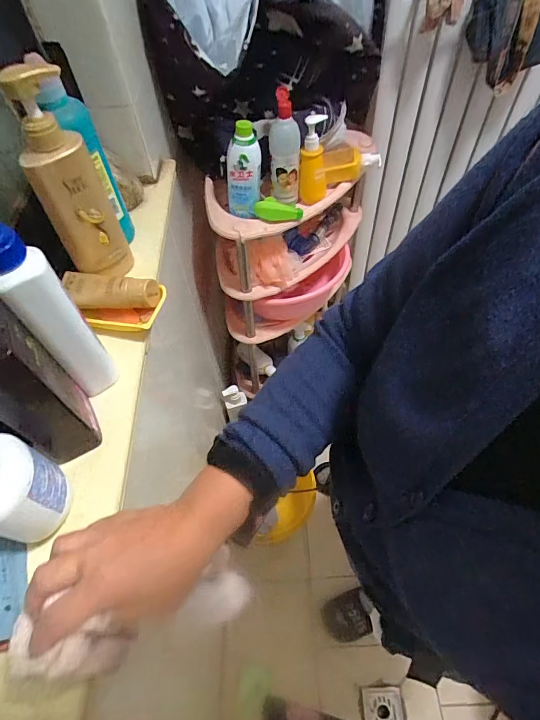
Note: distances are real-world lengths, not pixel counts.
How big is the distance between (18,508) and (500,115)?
115.2 cm

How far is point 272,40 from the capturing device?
661 millimetres

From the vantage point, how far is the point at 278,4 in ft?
1.888

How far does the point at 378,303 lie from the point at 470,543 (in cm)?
17.1

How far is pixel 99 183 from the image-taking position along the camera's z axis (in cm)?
47.4

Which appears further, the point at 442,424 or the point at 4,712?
the point at 4,712

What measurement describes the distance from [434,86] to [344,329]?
81.2 cm

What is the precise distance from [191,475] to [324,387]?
1.011 meters

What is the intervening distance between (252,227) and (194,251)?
0.725 ft

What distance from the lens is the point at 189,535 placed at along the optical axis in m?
0.317

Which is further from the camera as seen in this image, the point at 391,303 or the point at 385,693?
the point at 385,693

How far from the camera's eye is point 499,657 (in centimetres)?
21.5

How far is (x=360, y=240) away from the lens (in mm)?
1199

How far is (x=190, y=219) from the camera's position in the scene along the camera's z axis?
904 mm

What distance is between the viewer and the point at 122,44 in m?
0.612

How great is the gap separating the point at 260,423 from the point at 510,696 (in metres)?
0.228

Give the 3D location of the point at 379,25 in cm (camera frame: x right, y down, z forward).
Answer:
(22.3, -68.2, 81.8)

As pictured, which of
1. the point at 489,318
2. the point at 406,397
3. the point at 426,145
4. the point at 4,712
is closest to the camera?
the point at 489,318

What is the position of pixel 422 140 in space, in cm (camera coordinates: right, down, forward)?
(36.7, -52.9, 96.5)

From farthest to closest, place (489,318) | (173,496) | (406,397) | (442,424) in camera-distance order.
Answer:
1. (173,496)
2. (406,397)
3. (442,424)
4. (489,318)

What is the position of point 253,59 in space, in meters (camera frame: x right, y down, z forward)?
(-0.027, -0.492, 0.657)

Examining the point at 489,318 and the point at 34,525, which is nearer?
the point at 489,318

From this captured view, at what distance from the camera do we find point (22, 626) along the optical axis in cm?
29.8
